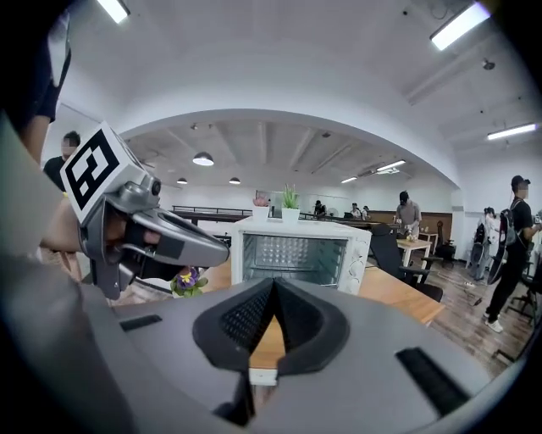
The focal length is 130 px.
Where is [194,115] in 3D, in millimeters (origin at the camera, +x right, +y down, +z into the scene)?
(-925, -1147, 1083)

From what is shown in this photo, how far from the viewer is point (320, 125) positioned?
1280mm

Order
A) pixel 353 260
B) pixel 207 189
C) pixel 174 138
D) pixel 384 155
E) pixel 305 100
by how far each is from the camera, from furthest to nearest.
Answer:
1. pixel 207 189
2. pixel 384 155
3. pixel 174 138
4. pixel 305 100
5. pixel 353 260

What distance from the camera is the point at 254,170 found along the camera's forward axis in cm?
556.7

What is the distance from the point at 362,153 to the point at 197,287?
17.356 feet

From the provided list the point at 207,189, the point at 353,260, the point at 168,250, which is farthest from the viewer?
the point at 207,189

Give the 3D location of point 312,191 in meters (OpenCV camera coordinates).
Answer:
(1.794, -1.180, 5.963)

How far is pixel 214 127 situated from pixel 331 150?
3.740m

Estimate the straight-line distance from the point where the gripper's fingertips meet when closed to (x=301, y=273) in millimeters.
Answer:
520

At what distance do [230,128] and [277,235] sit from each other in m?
3.858

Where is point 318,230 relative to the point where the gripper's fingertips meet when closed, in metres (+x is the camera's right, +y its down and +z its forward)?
(0.126, -0.013, 0.235)

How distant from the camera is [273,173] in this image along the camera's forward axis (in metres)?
5.688

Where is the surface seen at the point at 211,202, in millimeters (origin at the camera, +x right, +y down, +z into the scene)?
(-3084, -686, 5721)

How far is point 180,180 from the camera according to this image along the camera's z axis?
16.184 feet

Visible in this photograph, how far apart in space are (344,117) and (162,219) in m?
1.859

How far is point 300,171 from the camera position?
5.789 m

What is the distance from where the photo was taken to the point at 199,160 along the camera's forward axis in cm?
264.4

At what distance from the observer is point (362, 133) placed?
4.197 feet

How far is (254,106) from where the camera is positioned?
108.6 centimetres

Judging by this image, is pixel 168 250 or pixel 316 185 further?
pixel 316 185

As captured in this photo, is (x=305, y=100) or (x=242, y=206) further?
(x=242, y=206)

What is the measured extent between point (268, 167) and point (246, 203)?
1984 mm

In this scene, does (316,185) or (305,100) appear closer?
(305,100)

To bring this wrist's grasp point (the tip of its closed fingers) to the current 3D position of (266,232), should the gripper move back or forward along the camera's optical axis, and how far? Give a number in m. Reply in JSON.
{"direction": "forward", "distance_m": 0.232}

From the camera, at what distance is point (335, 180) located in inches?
231.86

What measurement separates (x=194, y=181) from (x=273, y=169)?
148.33 inches

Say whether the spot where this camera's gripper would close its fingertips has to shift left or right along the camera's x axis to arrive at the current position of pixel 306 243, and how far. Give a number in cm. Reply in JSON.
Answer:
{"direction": "right", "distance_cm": 15.8}
